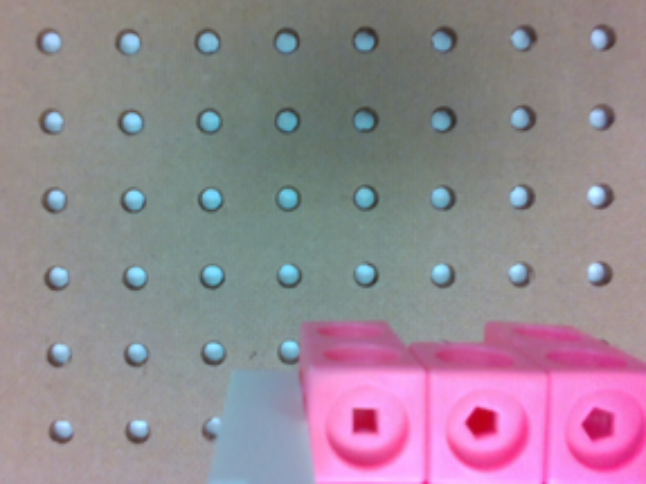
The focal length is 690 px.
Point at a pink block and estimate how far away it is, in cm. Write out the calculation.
Position in the image: (494, 444)
Edge pixels: (428, 413), (545, 413)
Size in the image = 545 - 428 = 117 px
True size: about 1.6 cm
Distance = focal length * true size / size in the image = 690 * 1.6 / 117 = 9.4 cm
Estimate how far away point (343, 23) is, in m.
0.206
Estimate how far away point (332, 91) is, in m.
0.207
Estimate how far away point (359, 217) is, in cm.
20.9
